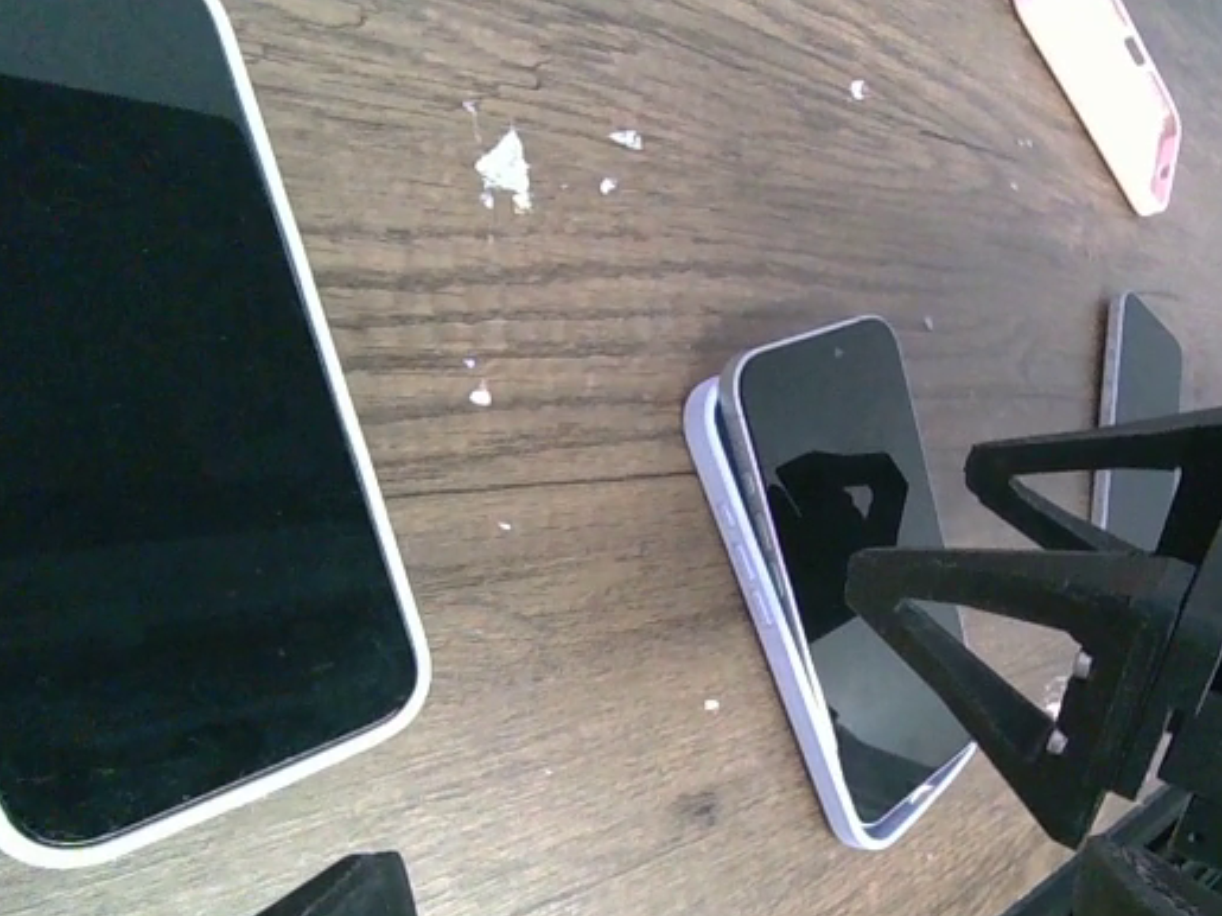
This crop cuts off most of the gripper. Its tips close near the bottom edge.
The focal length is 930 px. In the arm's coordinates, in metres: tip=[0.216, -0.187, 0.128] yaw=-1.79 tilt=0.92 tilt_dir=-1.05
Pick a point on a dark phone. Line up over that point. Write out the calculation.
Dark phone: pixel (1142, 354)
Spot straight below the gripper: (314, 804)
Offset right in the picture: about 0.385 m
Offset up in the picture: about 0.184 m
Picture right, in the arm's axes = (cos(yaw), sin(yaw)) = (cos(-1.79), sin(-1.79)) = (-0.217, -0.976)
Picture up, in the arm's axes = (-sin(yaw), cos(yaw)) = (0.976, -0.217)
Move = offset right * picture right + offset up * picture up = 0.385 * (-0.217, -0.976) + 0.184 * (0.976, -0.217) = (0.096, -0.416) m
New position = tip + move = (0.216, -0.187) + (0.096, -0.416) = (0.312, -0.603) m
Distance to move = sqrt(0.096^2 + (-0.416)^2) = 0.427 m
Lined up to begin with (within 0.02 m)? 0.427 >= 0.02, so no
